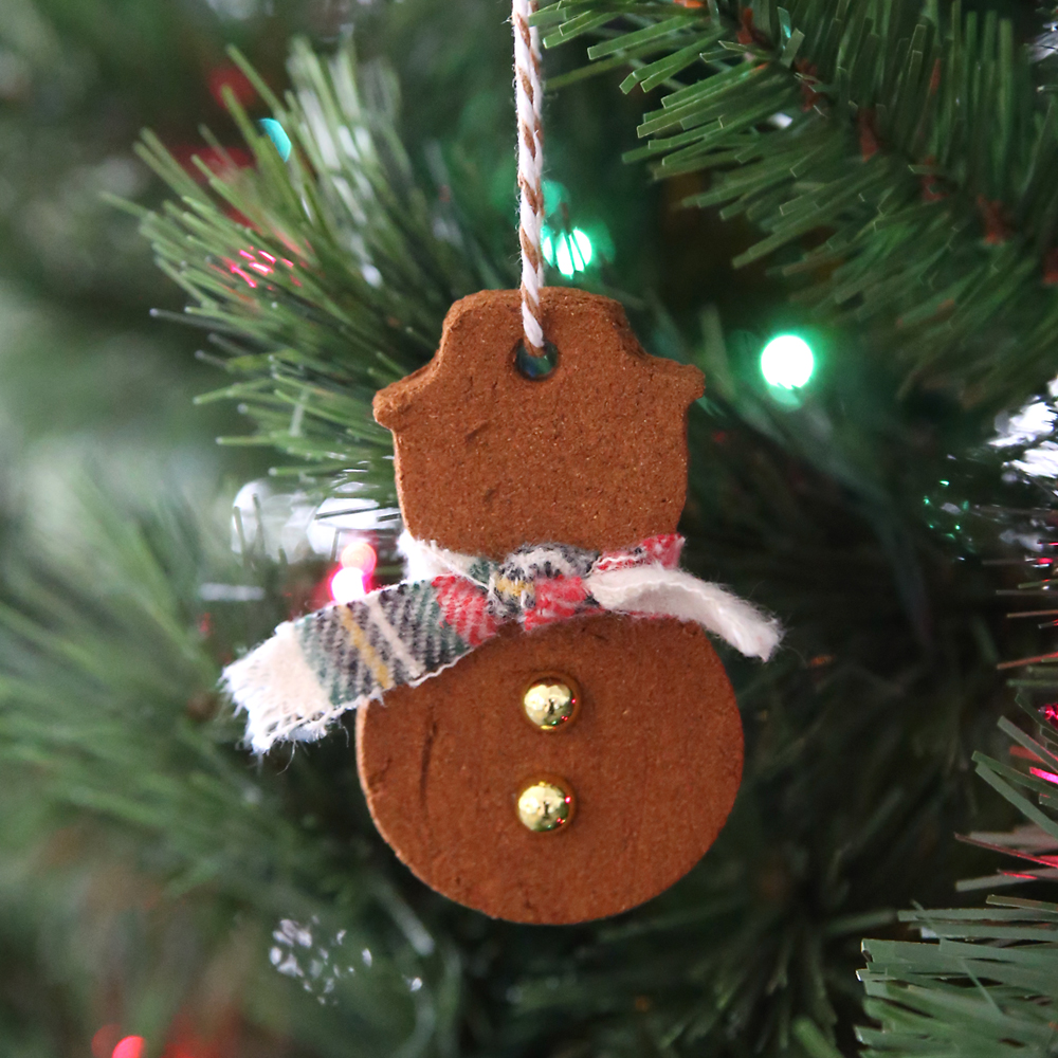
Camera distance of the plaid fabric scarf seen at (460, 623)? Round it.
The camera is 8 inches from the plaid fabric scarf seen at (460, 623).
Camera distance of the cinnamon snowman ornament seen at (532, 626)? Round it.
The camera is 8 inches from the cinnamon snowman ornament seen at (532, 626).
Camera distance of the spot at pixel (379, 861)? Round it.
The camera is 10 inches from the spot at pixel (379, 861).
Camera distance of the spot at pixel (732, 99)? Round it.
The camera is 7 inches from the spot at pixel (732, 99).
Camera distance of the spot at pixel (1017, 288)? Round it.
The camera is 7 inches from the spot at pixel (1017, 288).
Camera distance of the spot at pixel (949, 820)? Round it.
The camera is 9 inches from the spot at pixel (949, 820).
